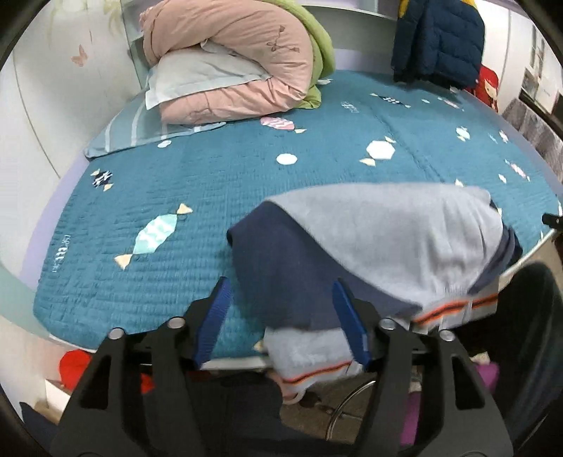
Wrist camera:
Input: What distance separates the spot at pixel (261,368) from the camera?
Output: The spot at pixel (261,368) sits about 22.2cm away.
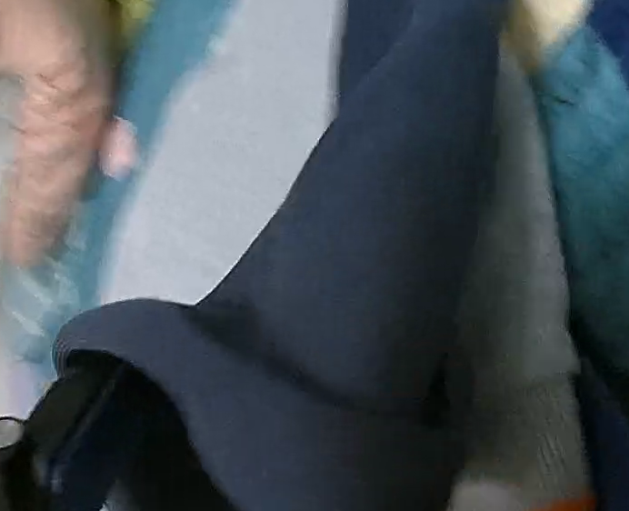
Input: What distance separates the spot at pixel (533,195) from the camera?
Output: The spot at pixel (533,195) sits about 10.5cm away.
